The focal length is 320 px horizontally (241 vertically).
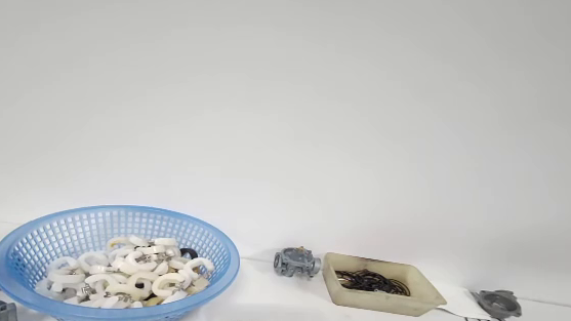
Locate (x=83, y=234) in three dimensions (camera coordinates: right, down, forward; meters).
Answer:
(-0.303, 0.140, 0.424)

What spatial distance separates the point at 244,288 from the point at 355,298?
0.172m

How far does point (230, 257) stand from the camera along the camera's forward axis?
39.2 cm

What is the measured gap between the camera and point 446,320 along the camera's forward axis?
501mm

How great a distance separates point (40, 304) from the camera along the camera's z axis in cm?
23.3

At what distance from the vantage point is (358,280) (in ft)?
1.807

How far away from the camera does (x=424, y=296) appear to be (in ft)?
1.686

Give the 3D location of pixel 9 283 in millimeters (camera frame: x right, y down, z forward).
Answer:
(-267, 150, 246)

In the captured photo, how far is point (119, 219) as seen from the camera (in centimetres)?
46.4

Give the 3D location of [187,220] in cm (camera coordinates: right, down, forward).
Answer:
(-15.5, 12.2, 48.1)

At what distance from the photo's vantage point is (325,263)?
539 millimetres

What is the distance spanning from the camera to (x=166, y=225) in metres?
0.482

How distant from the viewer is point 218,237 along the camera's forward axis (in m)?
0.441
